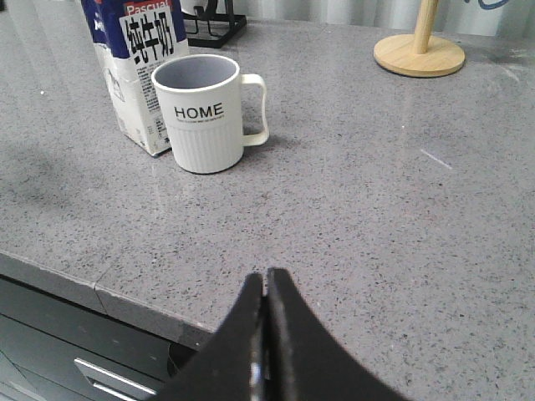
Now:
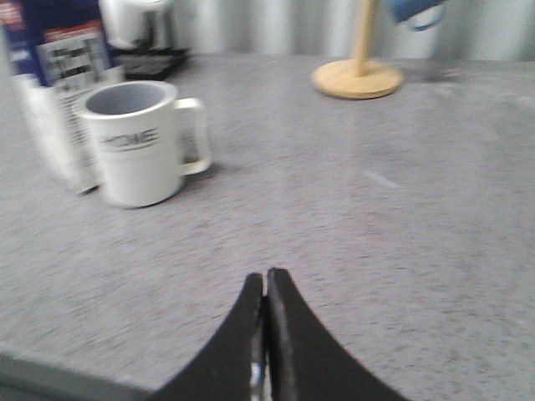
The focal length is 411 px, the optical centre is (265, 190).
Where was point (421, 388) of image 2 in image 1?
[467, 366]
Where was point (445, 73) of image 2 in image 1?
[512, 53]
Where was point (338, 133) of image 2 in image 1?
[396, 112]
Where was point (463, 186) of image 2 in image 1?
[522, 178]
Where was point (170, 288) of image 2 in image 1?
[235, 253]
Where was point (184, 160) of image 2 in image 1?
[245, 132]
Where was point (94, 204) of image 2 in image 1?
[167, 166]
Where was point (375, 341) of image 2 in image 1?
[426, 320]
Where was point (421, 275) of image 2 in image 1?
[474, 263]
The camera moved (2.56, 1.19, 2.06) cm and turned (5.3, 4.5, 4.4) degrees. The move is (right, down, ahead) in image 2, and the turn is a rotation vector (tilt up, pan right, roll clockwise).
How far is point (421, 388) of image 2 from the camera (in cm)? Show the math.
Same point in image 1: (467, 366)
Lens distortion: small
With the camera's turn undone = (467, 366) rotated by (-5.3, -4.5, -4.4) degrees = (450, 390)
Disparity in x = 450 - 421 = 29 px
Pixels from centre = 450 - 265 = 185 px
Depth = (focal length * move right - pixels from centre * move ahead) / disparity = (411 * 2.56 - 185 * 2.06) / 29 = (1052.16 - 381.1) / 29 = 671.06 / 29 = 23.1 cm
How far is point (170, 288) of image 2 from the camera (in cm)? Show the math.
Same point in image 1: (235, 253)
Lens distortion: small
With the camera's turn undone = (235, 253) rotated by (-5.3, -4.5, -4.4) degrees = (208, 297)
Disparity in x = 208 - 170 = 38 px
Pixels from centre = 208 - 265 = -57 px
Depth = (focal length * move right - pixels from centre * move ahead) / disparity = (411 * 2.56 - (-57) * 2.06) / 38 = (1052.16 - (-117.42)) / 38 = 1169.58 / 38 = 30.8 cm
